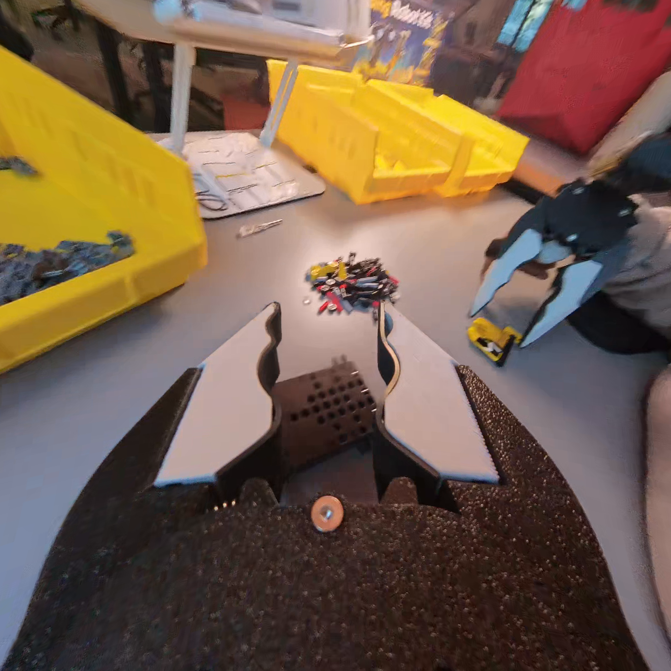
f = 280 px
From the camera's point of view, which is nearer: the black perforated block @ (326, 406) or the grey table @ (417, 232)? The black perforated block.
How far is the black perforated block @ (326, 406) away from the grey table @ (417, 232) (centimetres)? Around 34.5 centimetres.
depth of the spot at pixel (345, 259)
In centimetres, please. Around 34.9 centimetres.
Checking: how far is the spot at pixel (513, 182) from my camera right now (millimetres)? Around 668 millimetres.
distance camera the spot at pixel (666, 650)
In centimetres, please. Around 17.2 centimetres.
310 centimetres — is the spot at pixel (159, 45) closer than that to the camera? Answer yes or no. Yes.
